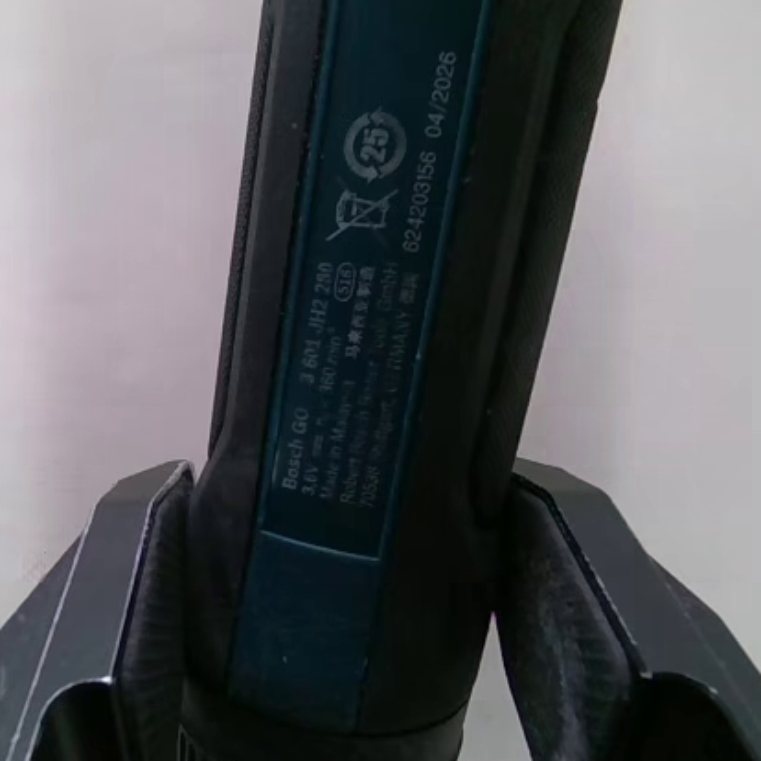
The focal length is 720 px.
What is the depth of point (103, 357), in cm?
14.9
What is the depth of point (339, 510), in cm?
7.3
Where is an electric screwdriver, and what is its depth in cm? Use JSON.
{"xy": [421, 122], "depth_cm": 6.4}
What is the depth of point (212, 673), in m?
0.081
